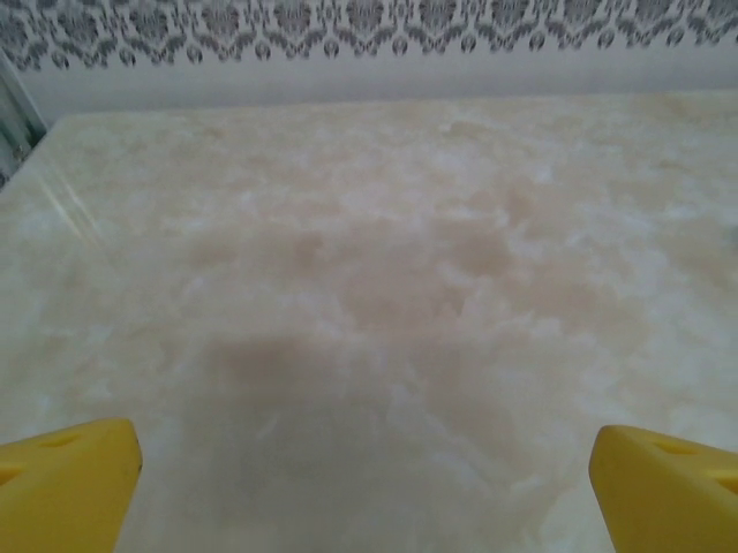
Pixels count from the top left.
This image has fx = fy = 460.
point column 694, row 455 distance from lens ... 75 millimetres.
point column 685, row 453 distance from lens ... 76 millimetres.
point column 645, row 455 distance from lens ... 77 millimetres.
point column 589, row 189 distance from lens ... 323 millimetres.
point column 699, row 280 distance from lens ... 264 millimetres.
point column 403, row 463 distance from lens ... 202 millimetres.
